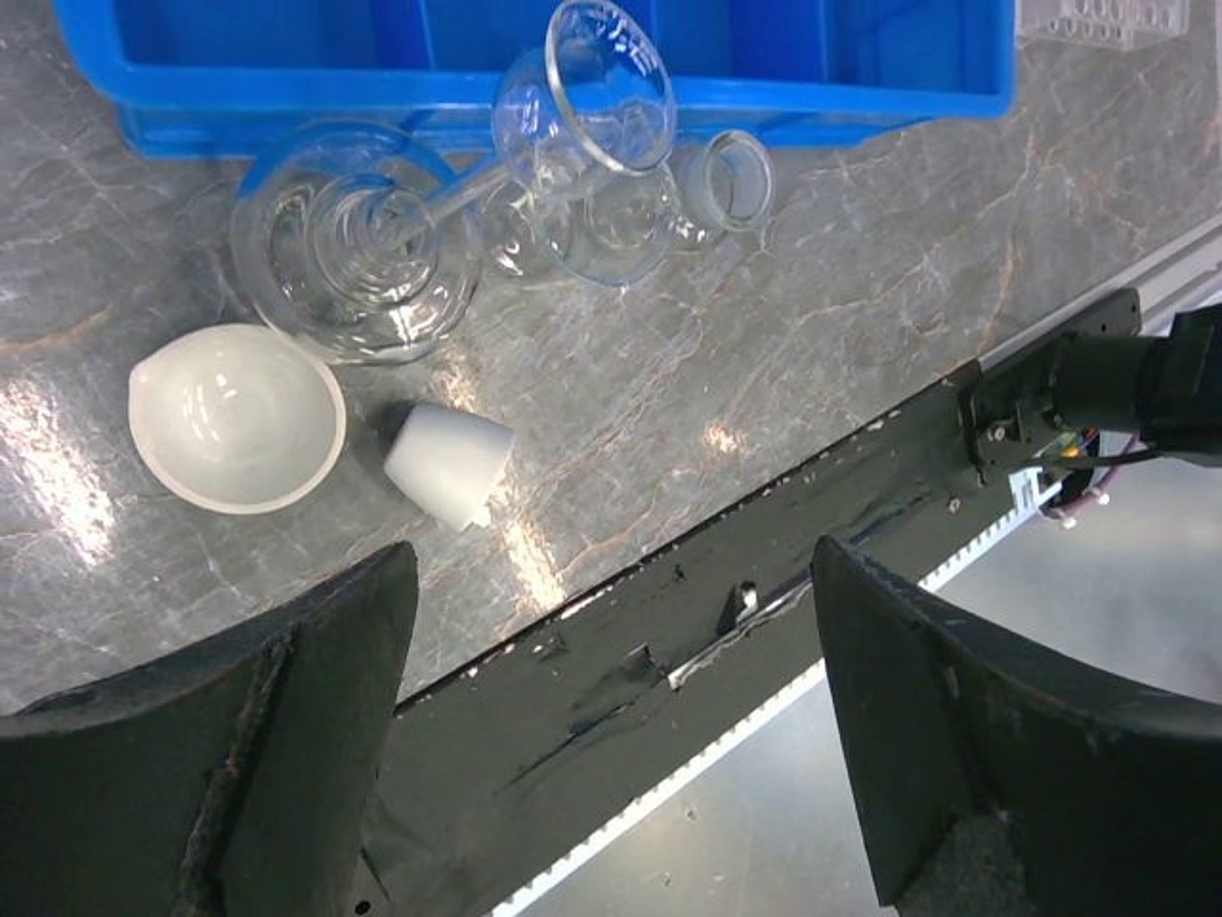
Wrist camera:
Which item is bigger in physical size, the white bowl seen at (x=235, y=415) or the small white cup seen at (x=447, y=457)?
=> The white bowl
To place the small white cup at the white bowl seen at (x=235, y=415), which direction across the image would it travel, left or right?
=> Left
